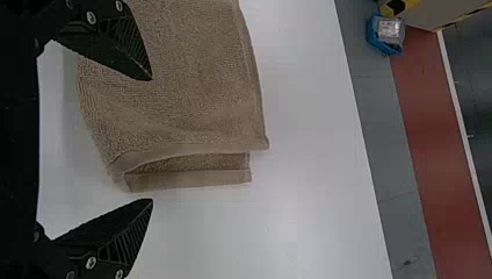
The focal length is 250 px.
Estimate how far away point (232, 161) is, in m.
0.270
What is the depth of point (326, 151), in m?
0.336
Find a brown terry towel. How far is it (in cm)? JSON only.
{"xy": [176, 126], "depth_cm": 24.7}
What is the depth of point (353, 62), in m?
1.717
